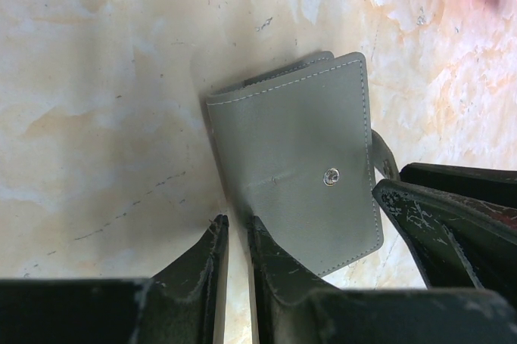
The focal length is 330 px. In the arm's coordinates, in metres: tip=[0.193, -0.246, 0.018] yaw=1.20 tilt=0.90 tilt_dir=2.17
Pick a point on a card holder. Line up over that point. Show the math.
Card holder: at (297, 159)
Going straight down, the gripper lands at: (236, 223)
Error right in the image ≈ 0.023 m
Error up in the image ≈ 0.029 m
Image right, in the arm's axes = (cos(yaw), sin(yaw)) = (cos(1.20), sin(1.20)) = (0.362, 0.932)
Image up, in the arm's axes = (-sin(yaw), cos(yaw)) = (-0.932, 0.362)
Move = error right × image right + error up × image up = 0.023 × (0.362, 0.932) + 0.029 × (-0.932, 0.362) = (-0.019, 0.032) m
New position = tip + move = (0.193, -0.246) + (-0.019, 0.032) = (0.174, -0.214) m
Distance to move = √((-0.019)² + 0.032²) = 0.037 m
Lined up already (within 0.02 m)? 0.037 ≥ 0.02, so no
